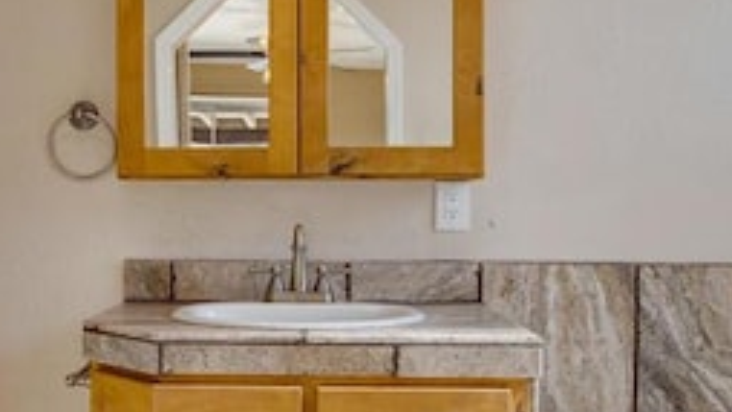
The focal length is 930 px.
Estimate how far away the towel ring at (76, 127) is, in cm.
216.0
